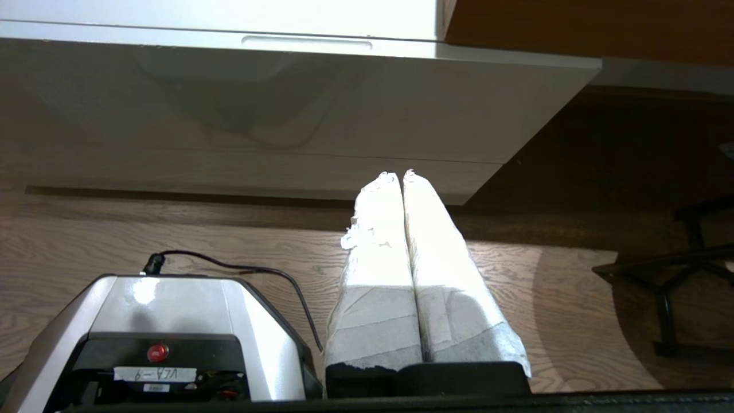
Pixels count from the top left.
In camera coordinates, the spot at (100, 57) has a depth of 378 millimeters.
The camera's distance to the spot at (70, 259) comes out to 865 millimeters.
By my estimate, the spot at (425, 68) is 360 millimeters from the camera.
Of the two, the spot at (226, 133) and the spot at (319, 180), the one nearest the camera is the spot at (226, 133).
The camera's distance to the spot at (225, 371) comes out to 582 millimeters.
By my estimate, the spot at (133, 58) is 374 millimeters from the camera.
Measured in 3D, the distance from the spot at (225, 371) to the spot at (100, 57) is 460 millimeters.
